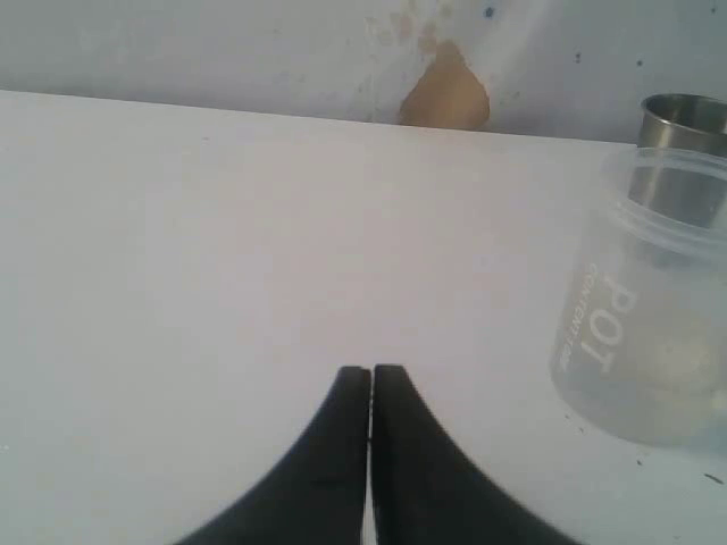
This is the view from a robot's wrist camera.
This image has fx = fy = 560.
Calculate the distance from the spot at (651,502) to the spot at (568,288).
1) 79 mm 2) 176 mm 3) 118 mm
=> 2
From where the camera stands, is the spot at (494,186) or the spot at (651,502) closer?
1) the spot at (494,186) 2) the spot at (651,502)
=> 2
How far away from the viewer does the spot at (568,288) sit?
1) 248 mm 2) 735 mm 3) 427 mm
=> 3
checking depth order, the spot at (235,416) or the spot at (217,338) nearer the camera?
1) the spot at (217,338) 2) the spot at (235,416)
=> 2
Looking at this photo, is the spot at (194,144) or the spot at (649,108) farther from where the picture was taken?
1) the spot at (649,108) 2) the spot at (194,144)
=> 2
